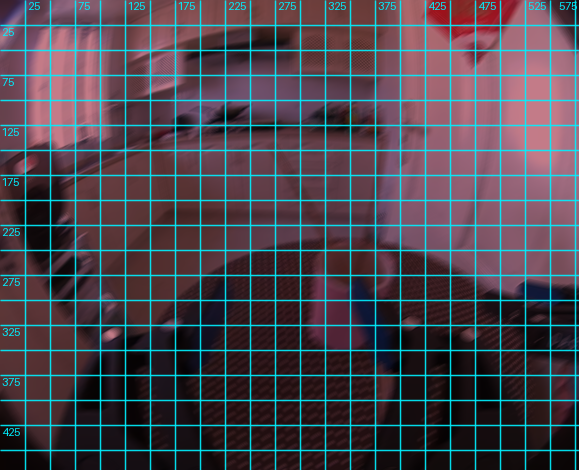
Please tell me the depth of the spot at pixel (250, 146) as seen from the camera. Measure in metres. About 1.70 m
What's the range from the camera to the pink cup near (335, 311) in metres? About 0.21 m
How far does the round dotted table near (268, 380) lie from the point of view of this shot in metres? About 0.20 m
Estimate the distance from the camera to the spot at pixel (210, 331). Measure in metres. About 0.08 m
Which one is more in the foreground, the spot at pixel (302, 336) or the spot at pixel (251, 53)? The spot at pixel (302, 336)
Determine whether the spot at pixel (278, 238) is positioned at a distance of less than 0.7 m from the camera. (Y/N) N
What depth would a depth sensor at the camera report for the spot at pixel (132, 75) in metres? About 1.53 m
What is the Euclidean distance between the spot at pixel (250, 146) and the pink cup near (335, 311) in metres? About 1.69 m
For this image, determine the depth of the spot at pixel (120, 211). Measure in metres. About 1.34 m
